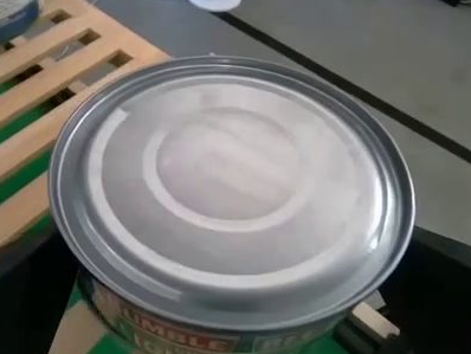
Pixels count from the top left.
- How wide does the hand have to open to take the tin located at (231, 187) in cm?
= 8.8
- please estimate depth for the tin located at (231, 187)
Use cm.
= 9.3
